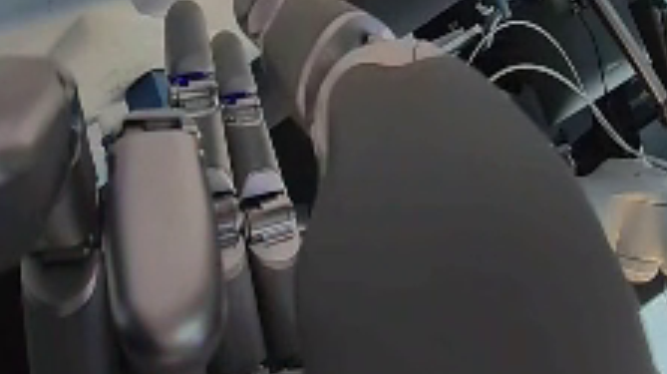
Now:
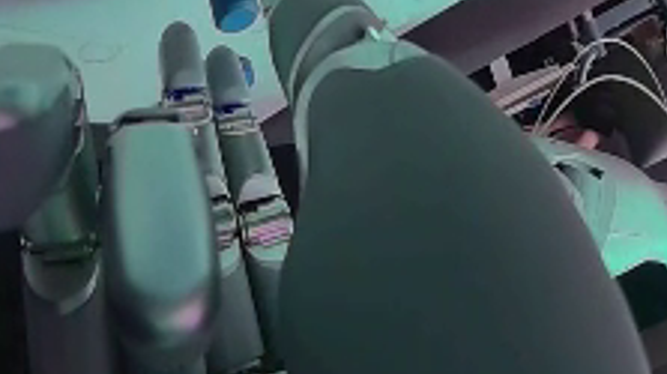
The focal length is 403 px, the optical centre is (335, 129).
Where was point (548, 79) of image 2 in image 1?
[452, 45]
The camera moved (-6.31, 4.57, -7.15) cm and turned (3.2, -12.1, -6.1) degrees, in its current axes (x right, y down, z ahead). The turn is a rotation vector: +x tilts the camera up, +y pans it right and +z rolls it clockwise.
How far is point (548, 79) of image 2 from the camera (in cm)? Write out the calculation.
In image 1: (452, 45)
Lens distortion: too large to triangulate
Depth ~ 148.0 cm
